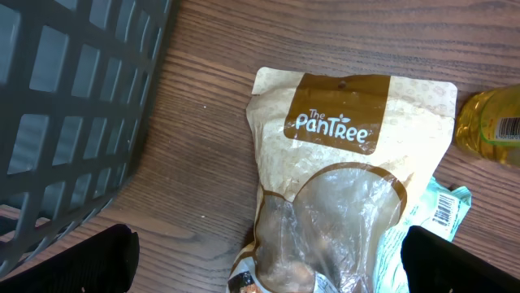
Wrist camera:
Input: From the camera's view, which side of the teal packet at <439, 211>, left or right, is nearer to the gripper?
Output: left
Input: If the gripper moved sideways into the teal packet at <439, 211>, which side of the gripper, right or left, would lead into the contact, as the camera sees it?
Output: right
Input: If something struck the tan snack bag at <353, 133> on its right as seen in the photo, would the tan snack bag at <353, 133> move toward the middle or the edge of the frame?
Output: the middle
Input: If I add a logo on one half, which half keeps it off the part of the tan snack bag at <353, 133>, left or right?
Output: left
